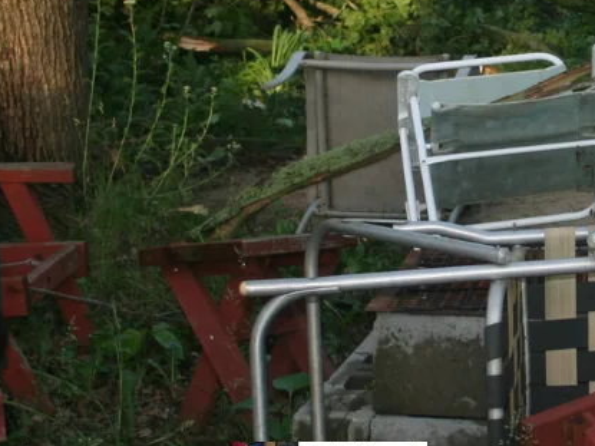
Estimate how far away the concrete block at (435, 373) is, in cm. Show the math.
Endpoints: (373, 366), (485, 366)
True span ≈ 24.5 cm
Apparent span = 485 − 373 = 112 px
Focal length ≈ 1410 px
Distance from the camera = focal length × true span ÷ apparent span = 1410 × 24.5 ÷ 112 = 308.4 cm
